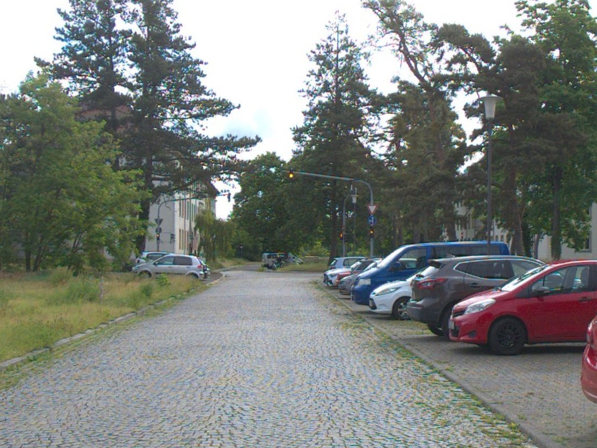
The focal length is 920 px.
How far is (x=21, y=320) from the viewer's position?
742 inches

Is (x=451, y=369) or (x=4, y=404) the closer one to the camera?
(x=4, y=404)

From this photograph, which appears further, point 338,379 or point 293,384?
point 338,379

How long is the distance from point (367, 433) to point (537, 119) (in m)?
45.0

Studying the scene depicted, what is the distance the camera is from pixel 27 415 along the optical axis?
9016 millimetres

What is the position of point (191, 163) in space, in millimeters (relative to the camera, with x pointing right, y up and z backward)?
(-8128, 4420, -70947)

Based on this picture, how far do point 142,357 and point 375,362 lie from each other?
143 inches

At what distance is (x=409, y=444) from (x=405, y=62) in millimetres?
63270

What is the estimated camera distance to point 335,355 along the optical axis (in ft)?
47.3

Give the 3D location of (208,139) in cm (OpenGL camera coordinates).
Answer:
(-714, 645, -7451)

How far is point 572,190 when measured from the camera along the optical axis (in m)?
59.9

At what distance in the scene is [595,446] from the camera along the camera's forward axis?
7.69 metres

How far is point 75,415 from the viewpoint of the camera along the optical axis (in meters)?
8.98

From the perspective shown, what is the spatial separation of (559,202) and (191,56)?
2914cm

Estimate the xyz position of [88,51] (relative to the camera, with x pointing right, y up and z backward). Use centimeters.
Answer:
(-1485, 1166, -6667)

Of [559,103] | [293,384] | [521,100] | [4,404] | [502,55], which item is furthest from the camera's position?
[559,103]

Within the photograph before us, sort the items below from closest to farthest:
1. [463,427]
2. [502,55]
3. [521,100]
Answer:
[463,427]
[521,100]
[502,55]

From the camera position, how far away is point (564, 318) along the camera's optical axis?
14886 millimetres

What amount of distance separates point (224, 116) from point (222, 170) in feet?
16.0

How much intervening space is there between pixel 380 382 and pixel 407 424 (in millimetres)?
2786

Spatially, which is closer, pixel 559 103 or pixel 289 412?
pixel 289 412

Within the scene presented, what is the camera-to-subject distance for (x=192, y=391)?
10.6 m

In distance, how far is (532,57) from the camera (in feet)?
161
